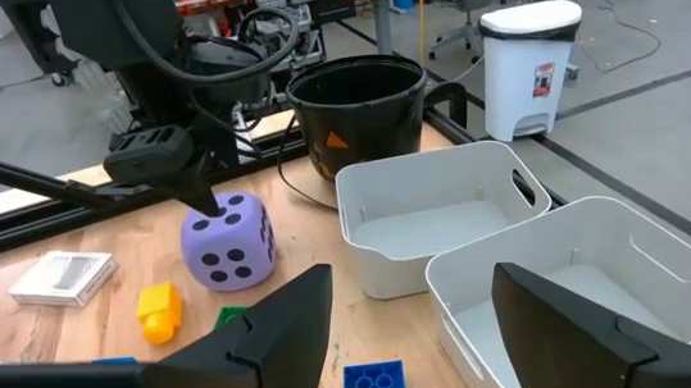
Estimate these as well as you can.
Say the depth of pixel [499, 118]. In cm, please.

209.8 cm

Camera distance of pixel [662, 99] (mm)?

2294 mm

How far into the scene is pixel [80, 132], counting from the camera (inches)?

117.0 in

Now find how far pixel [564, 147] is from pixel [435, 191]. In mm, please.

1859 mm

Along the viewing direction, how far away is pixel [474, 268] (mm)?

352 mm

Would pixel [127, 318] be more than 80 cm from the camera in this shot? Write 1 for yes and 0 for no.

0

